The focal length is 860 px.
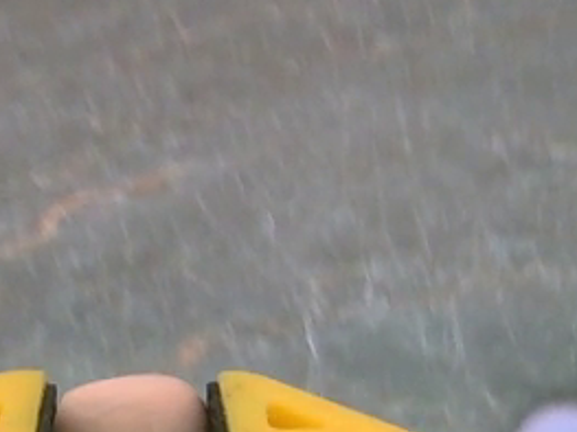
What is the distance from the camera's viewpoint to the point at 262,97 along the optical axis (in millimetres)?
505

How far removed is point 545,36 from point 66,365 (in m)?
0.320

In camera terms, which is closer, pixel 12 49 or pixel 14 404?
pixel 14 404

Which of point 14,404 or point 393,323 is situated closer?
point 14,404

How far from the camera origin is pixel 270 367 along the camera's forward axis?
0.444m

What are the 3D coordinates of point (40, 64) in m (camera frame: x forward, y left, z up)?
(0.532, 0.159, 0.097)

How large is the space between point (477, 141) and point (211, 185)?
14.5 centimetres

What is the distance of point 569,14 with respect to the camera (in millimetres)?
507

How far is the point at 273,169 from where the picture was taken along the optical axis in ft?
1.595

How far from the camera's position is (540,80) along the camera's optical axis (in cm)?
49.3

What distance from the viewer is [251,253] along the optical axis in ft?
1.535

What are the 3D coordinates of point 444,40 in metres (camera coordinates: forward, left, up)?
(0.508, -0.089, 0.102)

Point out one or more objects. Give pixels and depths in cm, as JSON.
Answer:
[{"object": "pale pink stemmed earbud", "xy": [128, 422], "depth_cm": 8.8}]

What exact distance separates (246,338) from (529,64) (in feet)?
0.714

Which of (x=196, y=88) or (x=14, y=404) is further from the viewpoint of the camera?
(x=196, y=88)

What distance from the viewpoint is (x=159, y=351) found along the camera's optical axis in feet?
1.481

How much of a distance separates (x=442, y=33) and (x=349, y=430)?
17.92 inches

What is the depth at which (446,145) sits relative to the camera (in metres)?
0.482
